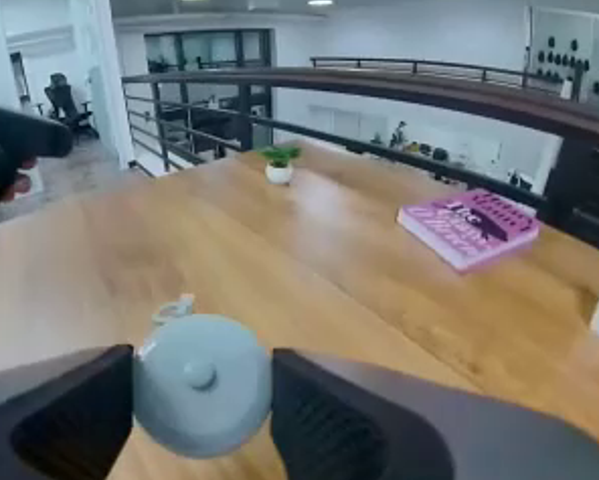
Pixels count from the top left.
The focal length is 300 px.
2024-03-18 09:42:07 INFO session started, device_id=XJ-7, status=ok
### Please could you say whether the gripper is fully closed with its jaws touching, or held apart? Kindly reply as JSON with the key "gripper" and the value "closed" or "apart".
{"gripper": "apart"}

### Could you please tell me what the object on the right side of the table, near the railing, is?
A pink book

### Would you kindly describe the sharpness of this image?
The image is somewhat soft and blurry, with fine details hard to make out.

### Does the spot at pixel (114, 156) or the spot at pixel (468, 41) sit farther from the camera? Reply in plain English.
Looks like the spot at pixel (468, 41).

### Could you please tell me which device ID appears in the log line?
The device ID in the log line is XJ-7.

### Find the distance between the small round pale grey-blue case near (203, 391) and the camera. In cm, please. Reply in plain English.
I'd say 10 cm.

